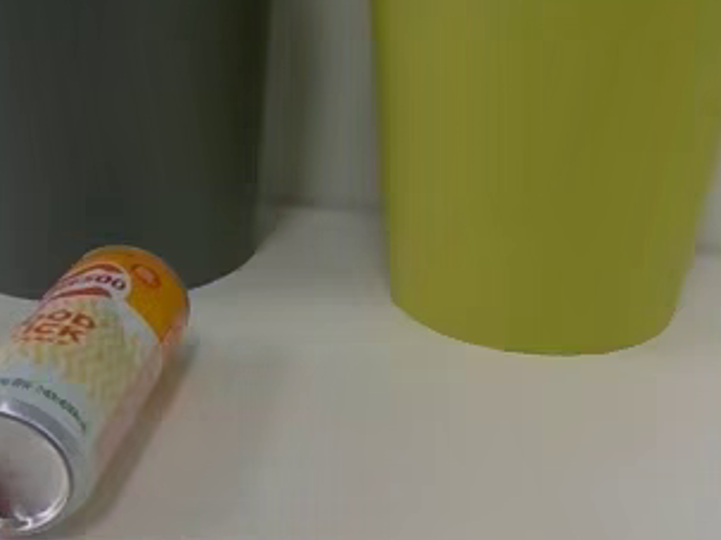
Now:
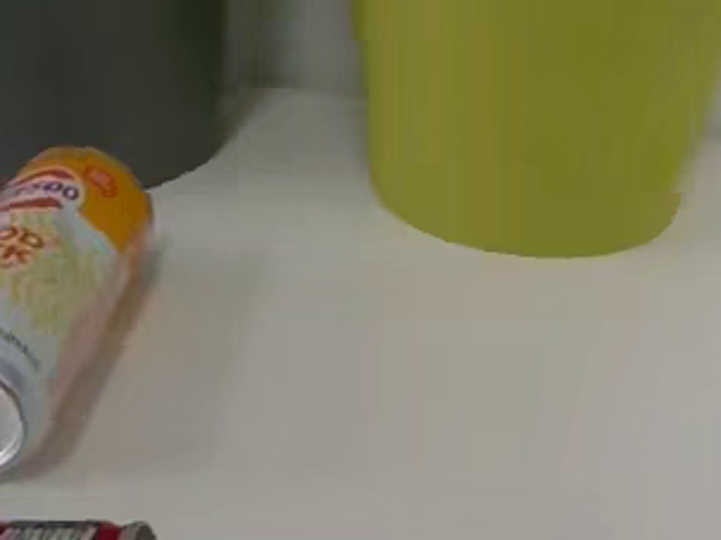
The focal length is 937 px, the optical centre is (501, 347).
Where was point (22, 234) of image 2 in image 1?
[75, 316]
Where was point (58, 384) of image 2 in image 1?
[103, 448]
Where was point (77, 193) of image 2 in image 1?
[124, 285]
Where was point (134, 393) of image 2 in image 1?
[168, 465]
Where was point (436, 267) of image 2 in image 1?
[449, 362]
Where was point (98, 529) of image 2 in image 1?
out of view
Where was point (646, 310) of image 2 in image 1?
[644, 401]
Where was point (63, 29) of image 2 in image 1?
[118, 147]
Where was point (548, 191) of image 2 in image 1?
[552, 292]
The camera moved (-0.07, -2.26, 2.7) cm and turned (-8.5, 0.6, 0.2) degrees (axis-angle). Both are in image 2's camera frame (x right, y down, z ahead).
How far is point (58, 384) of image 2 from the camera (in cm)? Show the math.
Match in image 1: (103, 448)
Lens distortion: small
With the camera's turn undone = (103, 448) rotated by (8.5, -0.6, -0.2) degrees = (94, 310)
Shift in y = 310 - 384 = -74 px
Pixels from centre = 310 - 347 = -37 px
Depth = (focal length × move down - pixels from centre × move ahead) / shift = (937 × (-2.26) - (-37) × 2.7) / (-74) = (-2117.62 - (-99.9)) / (-74) = -2017.72 / (-74) = 27.3 cm
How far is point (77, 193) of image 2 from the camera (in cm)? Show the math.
Match in image 1: (124, 285)
Lens distortion: small
With the camera's turn undone = (124, 285) rotated by (8.5, -0.6, -0.2) degrees = (104, 144)
Shift in y = 144 - 193 = -49 px
Pixels from centre = 144 - 347 = -203 px
Depth = (focal length × move down - pixels from centre × move ahead) / shift = (937 × (-2.26) - (-203) × 2.7) / (-49) = (-2117.62 - (-548.1)) / (-49) = -1569.52 / (-49) = 32.0 cm
